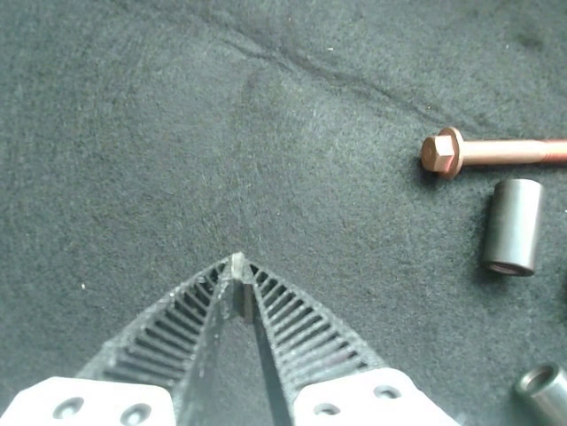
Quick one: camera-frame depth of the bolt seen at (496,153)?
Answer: 154 millimeters
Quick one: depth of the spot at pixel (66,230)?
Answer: 152 millimeters
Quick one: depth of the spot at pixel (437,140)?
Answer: 150 millimeters
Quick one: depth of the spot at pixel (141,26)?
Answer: 177 millimeters
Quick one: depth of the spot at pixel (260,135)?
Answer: 165 millimeters
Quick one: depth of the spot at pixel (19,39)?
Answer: 174 millimeters
